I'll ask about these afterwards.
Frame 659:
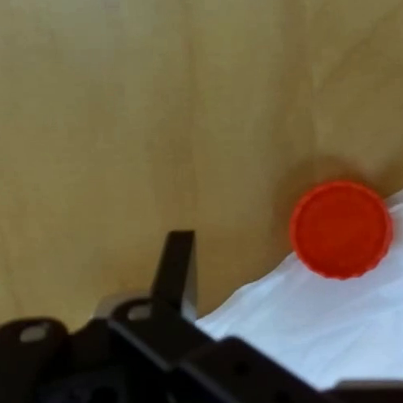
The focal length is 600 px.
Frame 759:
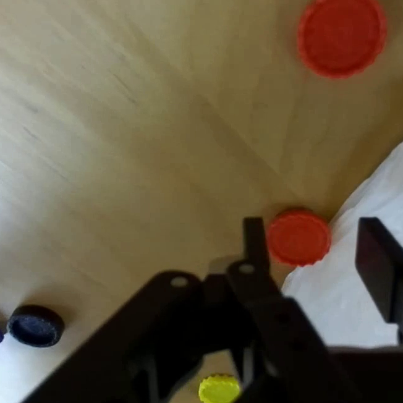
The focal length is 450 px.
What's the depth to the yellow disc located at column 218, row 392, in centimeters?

30.7 cm

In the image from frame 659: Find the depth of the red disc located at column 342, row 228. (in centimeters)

18.7 cm

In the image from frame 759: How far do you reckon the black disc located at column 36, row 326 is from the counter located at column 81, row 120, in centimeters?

14.2 cm

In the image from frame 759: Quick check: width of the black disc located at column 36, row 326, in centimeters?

3.1 cm

